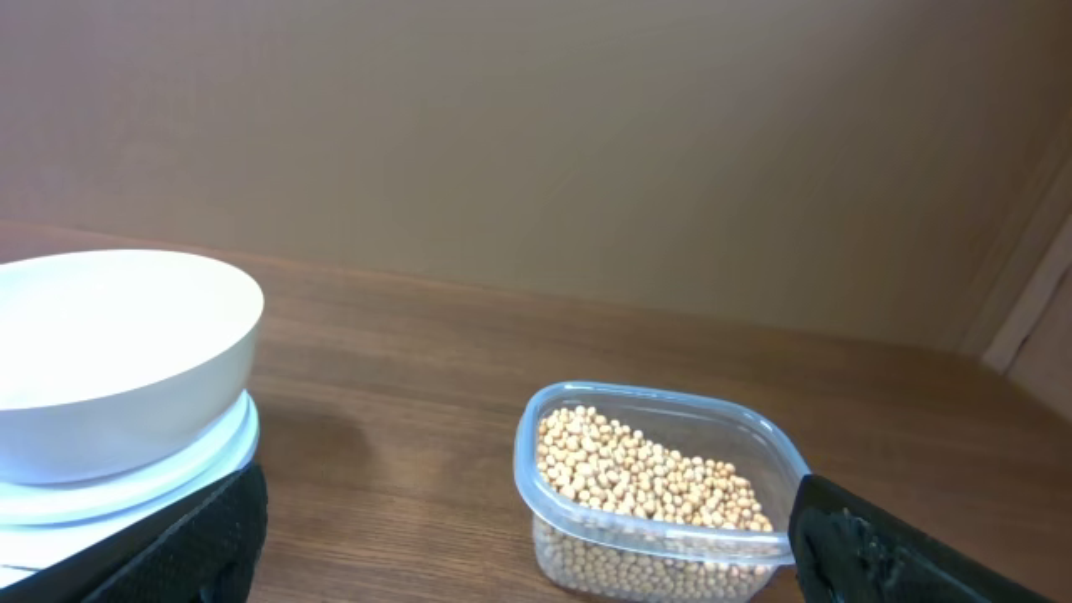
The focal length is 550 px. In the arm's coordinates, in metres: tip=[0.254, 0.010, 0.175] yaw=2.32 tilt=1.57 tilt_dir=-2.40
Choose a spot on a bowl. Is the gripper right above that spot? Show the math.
Bowl: at (128, 320)
Spot straight below the gripper: below the picture
Gap right in the picture ≈ -0.251 m
Gap up in the picture ≈ 0.244 m
Picture right, in the arm's axes = (cos(yaw), sin(yaw)) = (cos(2.32), sin(2.32)) = (-0.681, 0.732)
Picture up, in the arm's axes = (-sin(yaw), cos(yaw)) = (-0.732, -0.681)
Move = gap right × picture right + gap up × picture up = -0.251 × (-0.681, 0.732) + 0.244 × (-0.732, -0.681) = (-0.008, -0.350) m
Goal = tip + move = (0.254, 0.010) + (-0.008, -0.350) = (0.246, -0.340) m
Distance to move = √((-0.008)² + (-0.350)²) = 0.350 m
Lined up (within 0.02 m)? 0.350 ≥ 0.02, so no
